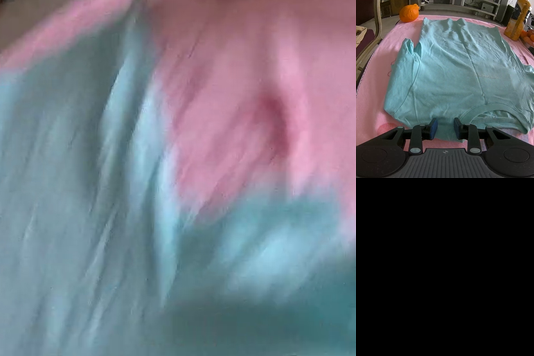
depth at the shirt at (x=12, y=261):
0.324 meters
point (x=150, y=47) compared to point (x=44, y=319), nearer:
point (x=44, y=319)
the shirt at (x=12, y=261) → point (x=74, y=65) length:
0.205 meters
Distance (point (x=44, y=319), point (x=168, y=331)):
0.094 meters
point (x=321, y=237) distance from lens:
0.205 meters
